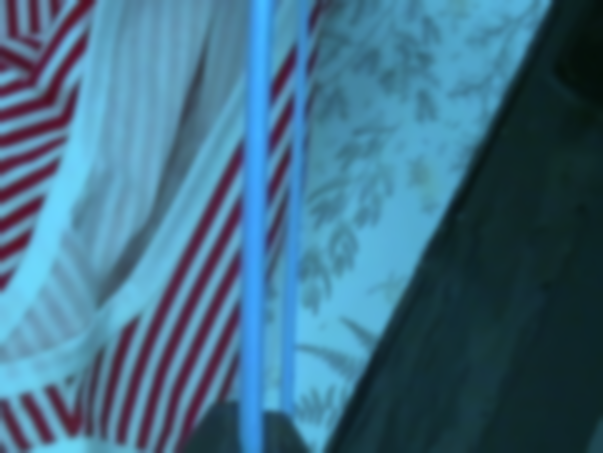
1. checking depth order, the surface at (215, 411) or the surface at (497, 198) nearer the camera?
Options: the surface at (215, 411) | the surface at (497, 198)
the surface at (215, 411)
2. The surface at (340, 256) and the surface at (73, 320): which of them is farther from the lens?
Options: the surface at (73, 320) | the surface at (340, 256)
the surface at (340, 256)
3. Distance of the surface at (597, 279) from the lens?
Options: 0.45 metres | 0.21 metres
0.45 metres
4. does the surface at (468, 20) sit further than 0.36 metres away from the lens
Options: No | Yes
Yes
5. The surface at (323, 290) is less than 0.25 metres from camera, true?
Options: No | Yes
No
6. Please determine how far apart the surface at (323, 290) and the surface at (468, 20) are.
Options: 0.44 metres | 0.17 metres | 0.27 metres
0.17 metres
